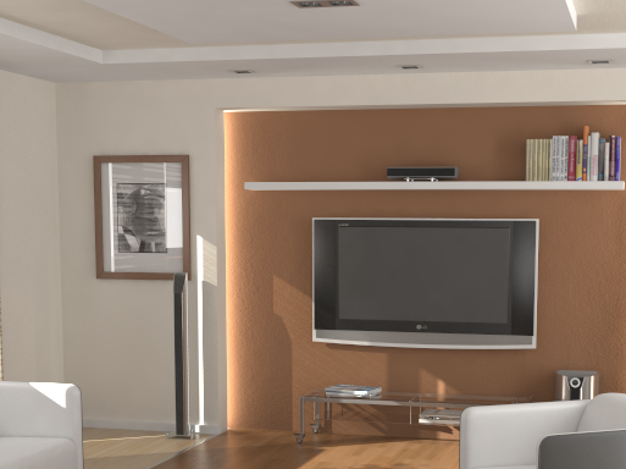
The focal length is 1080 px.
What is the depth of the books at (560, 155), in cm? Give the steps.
Edge pixels: (560, 135), (559, 181)
Real span ~ 30.4 cm
Span in the image = sqrt((560 - 559)**2 + (181 - 135)**2) = 46 px
Depth = focal length * real span / span in the image = 1080 * 30.4 / 46 = 713.7 cm
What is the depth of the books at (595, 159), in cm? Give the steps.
Edge pixels: (595, 132), (594, 181)
Real span ~ 32.7 cm
Span in the image = sqrt((595 - 594)**2 + (181 - 132)**2) = 49 px
Depth = focal length * real span / span in the image = 1080 * 32.7 / 49 = 720.7 cm
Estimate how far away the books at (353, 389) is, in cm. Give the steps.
Edge pixels: (324, 388), (380, 392)
Real span ~ 39.3 cm
Span in the image = sqrt((380 - 324)**2 + (392 - 388)**2) = 56 px
Depth = focal length * real span / span in the image = 1080 * 39.3 / 56 = 757.9 cm
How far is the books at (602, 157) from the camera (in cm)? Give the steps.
Edge pixels: (604, 138), (601, 181)
Real span ~ 28.0 cm
Span in the image = sqrt((604 - 601)**2 + (181 - 138)**2) = 43 px
Depth = focal length * real span / span in the image = 1080 * 28.0 / 43 = 703.3 cm
